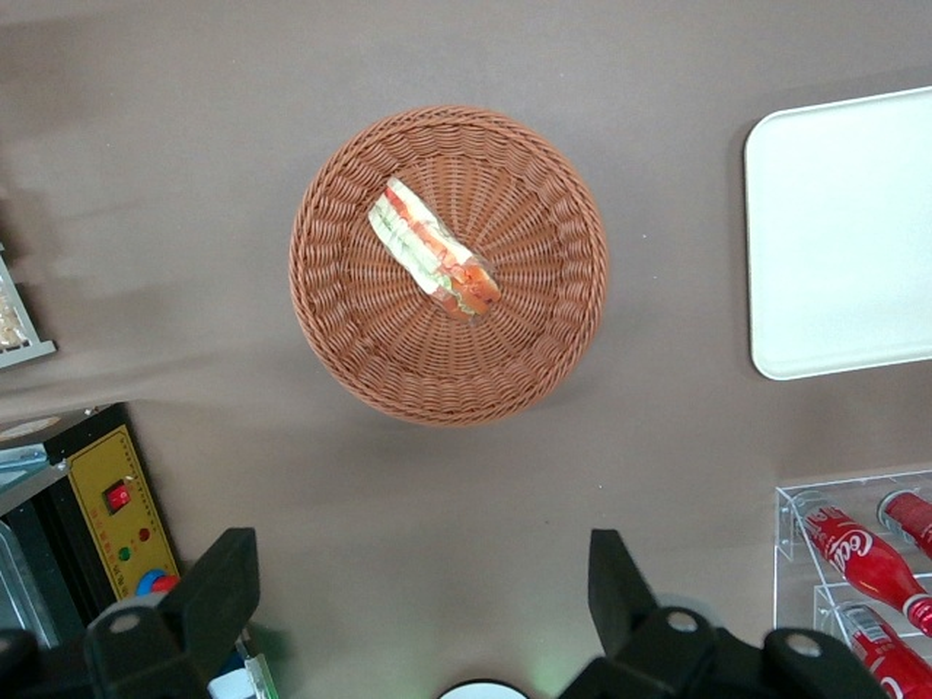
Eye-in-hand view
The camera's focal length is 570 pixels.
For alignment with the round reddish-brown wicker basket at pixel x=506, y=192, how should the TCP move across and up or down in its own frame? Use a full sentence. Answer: It's 4.9 centimeters to the right and 14.5 centimeters up in the gripper's frame.
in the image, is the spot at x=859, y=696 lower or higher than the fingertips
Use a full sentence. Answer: The spot at x=859, y=696 is lower in the image.
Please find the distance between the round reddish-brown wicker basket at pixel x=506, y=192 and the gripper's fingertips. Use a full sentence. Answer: The gap between the jaw tips and the round reddish-brown wicker basket at pixel x=506, y=192 is about 44.0 centimeters.
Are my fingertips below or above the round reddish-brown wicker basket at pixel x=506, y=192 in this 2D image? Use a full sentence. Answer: The fingertips appear below the round reddish-brown wicker basket at pixel x=506, y=192 in the 2D image.
